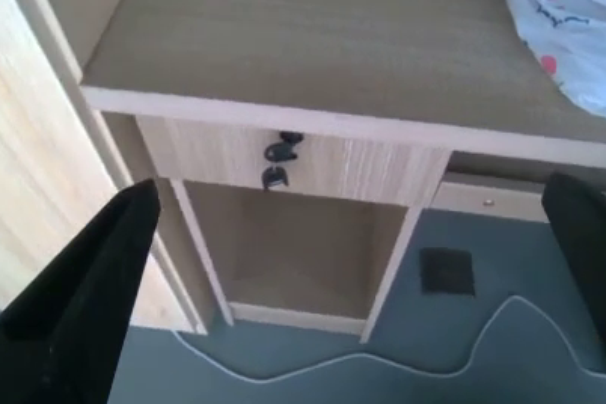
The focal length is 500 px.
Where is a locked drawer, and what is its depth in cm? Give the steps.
Position in the image: (324, 166)
Edge pixels: (148, 146), (439, 178)
Size in the image = √((439 − 148)² + (178 − 146)²) = 293 px
Actual size ≈ 28.4 cm
Distance = focal length × actual size / size in the image = 500 × 28.4 / 293 = 48.5 cm
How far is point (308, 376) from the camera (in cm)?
96.3
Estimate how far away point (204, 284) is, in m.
0.86
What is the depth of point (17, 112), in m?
0.42
